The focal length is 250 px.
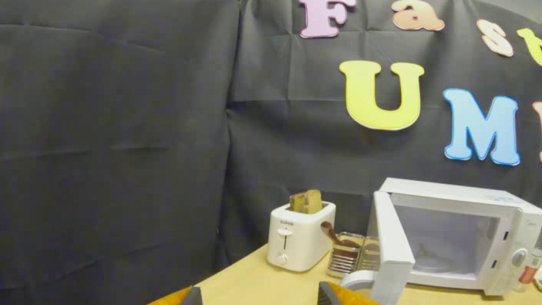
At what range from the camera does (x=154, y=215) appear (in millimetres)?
739

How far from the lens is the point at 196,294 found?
0.120 meters

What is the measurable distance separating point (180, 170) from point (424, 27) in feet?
4.376

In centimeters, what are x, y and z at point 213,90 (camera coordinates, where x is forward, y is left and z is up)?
(101.0, 24.5, 30.7)

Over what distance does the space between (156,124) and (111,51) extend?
33.3 cm

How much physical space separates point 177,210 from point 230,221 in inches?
13.64

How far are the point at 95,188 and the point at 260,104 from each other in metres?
0.789

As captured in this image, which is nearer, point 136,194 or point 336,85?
point 136,194

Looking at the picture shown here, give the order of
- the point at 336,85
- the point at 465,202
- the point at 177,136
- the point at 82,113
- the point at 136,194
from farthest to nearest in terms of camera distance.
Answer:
the point at 336,85
the point at 177,136
the point at 136,194
the point at 82,113
the point at 465,202

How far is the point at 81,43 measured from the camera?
1.612 feet

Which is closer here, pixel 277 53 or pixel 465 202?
pixel 465 202

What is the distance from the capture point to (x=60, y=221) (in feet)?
1.475

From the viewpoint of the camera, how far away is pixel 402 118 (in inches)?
34.90

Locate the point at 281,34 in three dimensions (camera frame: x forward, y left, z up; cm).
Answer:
(111.9, -5.6, 68.7)

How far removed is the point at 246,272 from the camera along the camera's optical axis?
0.579 metres

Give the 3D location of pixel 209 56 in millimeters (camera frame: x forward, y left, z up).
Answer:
(981, 263, 484)

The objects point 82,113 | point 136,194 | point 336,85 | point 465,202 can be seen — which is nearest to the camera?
point 465,202

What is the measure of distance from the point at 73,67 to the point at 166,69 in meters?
0.356

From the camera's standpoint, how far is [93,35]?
52.1 cm

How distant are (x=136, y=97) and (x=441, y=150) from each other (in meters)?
1.133

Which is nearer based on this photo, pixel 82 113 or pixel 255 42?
pixel 82 113

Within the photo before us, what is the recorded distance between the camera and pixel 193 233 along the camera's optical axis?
2.908ft

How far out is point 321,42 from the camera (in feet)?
3.451
